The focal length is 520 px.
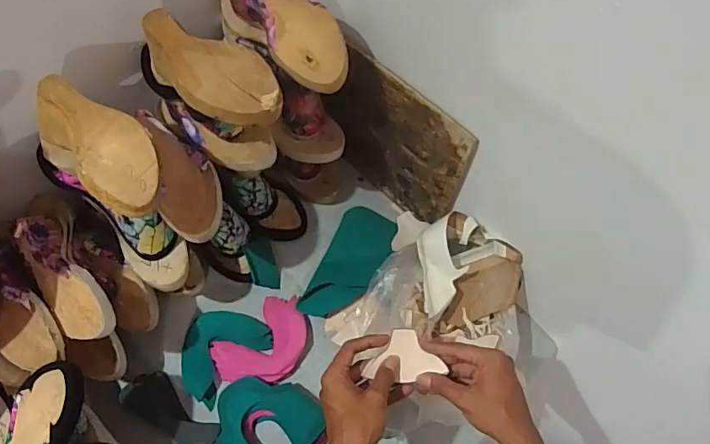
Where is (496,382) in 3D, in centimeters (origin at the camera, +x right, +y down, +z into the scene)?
(13.9, 15.7, 48.2)

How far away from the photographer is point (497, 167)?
60.9 centimetres

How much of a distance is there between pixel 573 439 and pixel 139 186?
3.059ft

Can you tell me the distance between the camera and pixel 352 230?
0.817 m

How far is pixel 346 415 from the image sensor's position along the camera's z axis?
48.0 cm

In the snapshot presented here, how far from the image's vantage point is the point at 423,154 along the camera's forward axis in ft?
2.255

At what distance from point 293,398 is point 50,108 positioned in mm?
490

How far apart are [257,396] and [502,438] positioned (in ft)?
1.181

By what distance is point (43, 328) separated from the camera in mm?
521

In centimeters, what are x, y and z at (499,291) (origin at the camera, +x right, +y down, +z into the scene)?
(19.8, 9.4, 69.2)

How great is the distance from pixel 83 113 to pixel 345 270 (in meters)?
0.443

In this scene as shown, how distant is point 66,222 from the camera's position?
662 mm

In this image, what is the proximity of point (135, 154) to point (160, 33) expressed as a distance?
17.0 centimetres

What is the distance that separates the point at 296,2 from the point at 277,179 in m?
0.322

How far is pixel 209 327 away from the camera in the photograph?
28.88 inches

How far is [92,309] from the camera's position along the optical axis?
0.542 meters

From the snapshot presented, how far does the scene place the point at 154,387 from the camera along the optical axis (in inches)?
27.10

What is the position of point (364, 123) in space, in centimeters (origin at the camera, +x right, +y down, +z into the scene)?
(1.3, -14.8, 77.3)
